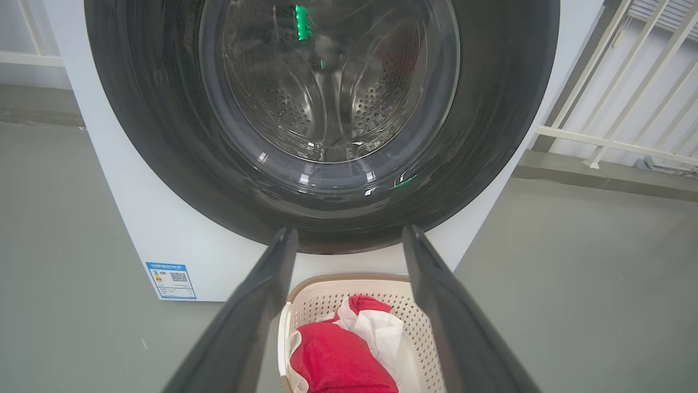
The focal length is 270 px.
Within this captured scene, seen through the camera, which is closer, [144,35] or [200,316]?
[144,35]

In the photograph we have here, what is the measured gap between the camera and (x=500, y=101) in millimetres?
327

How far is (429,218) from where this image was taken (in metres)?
0.416

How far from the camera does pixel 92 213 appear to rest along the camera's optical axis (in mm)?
716

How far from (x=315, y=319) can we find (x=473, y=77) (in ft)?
1.666

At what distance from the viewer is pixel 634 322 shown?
70.6 cm

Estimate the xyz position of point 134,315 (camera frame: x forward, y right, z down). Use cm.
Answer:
(53.1, -44.0, 26.4)

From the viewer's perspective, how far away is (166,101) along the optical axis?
1.048 ft

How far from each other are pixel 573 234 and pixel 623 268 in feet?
0.605

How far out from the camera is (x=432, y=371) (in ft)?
1.585

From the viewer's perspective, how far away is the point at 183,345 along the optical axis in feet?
1.629

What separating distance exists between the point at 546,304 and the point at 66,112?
168.2 cm

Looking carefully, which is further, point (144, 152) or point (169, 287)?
point (169, 287)

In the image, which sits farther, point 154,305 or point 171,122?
point 154,305

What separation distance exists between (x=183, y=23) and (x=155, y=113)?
109 mm

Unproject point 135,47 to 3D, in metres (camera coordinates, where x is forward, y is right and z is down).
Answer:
(0.279, -0.230, -0.152)

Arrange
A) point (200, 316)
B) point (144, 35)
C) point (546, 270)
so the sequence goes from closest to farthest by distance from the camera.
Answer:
1. point (144, 35)
2. point (200, 316)
3. point (546, 270)

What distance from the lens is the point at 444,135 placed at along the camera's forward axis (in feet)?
1.210

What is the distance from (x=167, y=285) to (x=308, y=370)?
342mm

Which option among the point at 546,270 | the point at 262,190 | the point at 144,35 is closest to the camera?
the point at 144,35

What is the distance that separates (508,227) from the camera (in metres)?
1.010

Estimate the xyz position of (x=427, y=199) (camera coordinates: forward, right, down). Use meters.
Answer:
(0.403, 0.119, 0.018)

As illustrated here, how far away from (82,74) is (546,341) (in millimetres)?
1009
